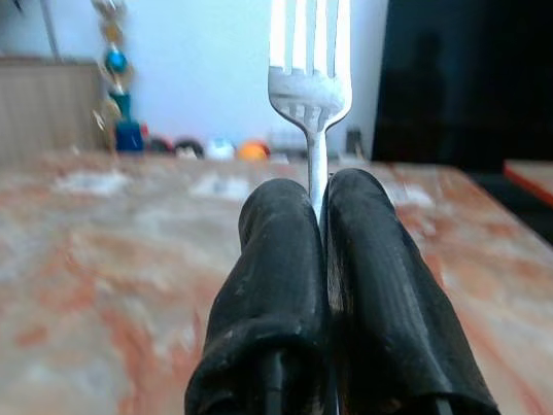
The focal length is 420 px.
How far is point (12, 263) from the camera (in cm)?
44.1
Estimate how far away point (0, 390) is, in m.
0.28
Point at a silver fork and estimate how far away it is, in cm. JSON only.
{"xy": [311, 98], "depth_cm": 11.2}
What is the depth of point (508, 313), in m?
0.39
